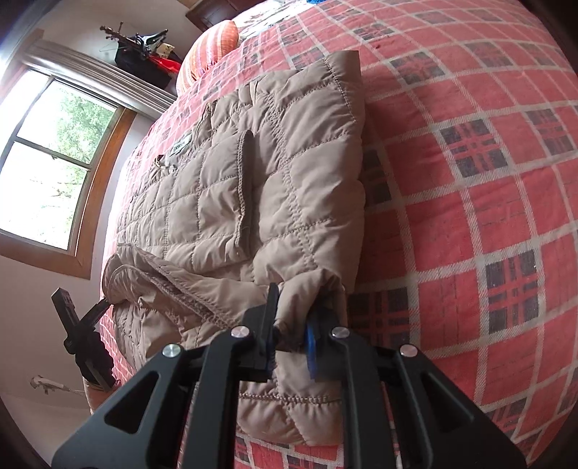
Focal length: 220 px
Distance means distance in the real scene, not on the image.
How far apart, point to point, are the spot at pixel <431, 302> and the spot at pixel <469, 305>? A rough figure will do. About 24 millimetres.
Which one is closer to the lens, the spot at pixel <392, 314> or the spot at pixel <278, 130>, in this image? The spot at pixel <392, 314>.
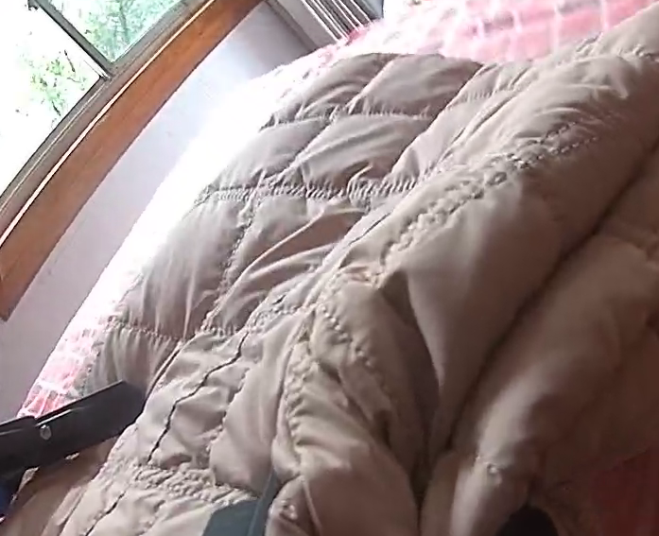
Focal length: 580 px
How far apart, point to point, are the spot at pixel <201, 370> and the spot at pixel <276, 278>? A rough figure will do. About 29 millimetres.
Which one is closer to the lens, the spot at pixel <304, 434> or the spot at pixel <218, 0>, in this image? The spot at pixel <304, 434>.
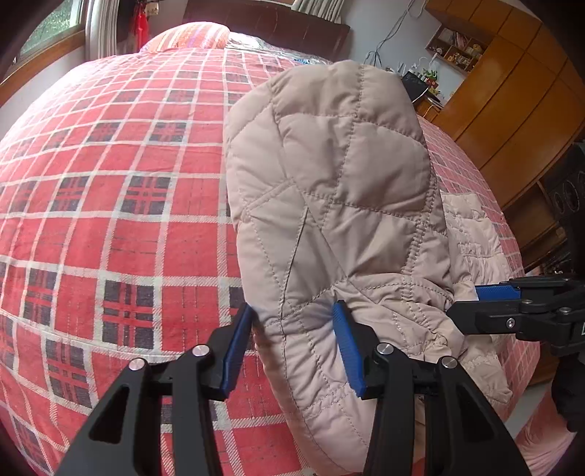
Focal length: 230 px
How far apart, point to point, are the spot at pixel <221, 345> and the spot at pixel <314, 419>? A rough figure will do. About 65 millimetres.
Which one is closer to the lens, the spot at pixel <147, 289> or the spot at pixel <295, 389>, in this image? The spot at pixel <295, 389>.
